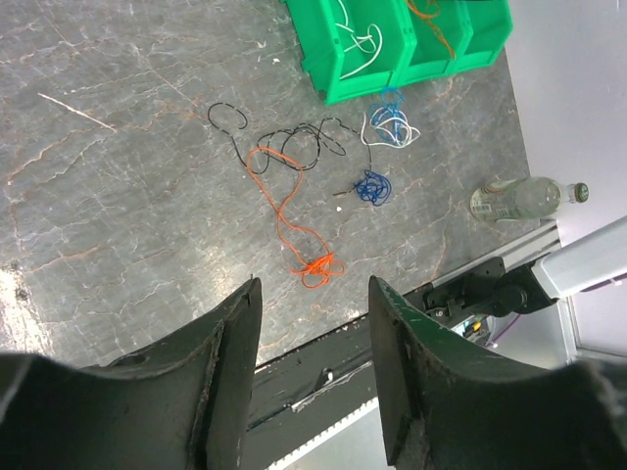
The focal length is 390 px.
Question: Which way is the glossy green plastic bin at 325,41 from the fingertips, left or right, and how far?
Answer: 1.2 centimetres right

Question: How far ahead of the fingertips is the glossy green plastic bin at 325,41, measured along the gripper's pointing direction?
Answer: approximately 37.7 centimetres

